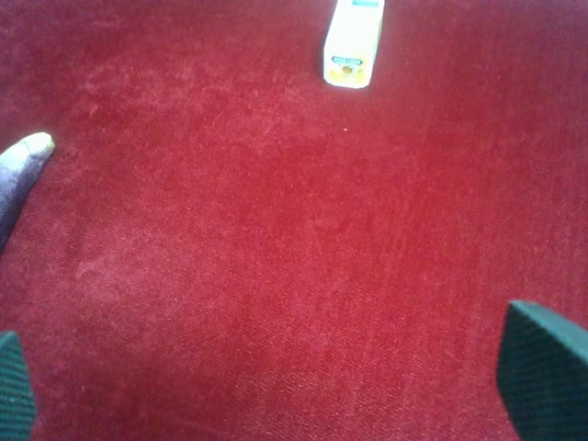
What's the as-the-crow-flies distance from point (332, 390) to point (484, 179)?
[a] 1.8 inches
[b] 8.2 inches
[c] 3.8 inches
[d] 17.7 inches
[b] 8.2 inches
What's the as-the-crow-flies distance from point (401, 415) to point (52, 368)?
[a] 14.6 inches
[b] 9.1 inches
[b] 9.1 inches
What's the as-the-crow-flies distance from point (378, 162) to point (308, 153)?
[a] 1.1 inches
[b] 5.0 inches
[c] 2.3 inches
[c] 2.3 inches
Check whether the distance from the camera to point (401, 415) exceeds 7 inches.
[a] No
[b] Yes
[b] Yes
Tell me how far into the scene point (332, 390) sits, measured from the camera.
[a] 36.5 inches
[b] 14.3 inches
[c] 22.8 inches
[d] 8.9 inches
[b] 14.3 inches
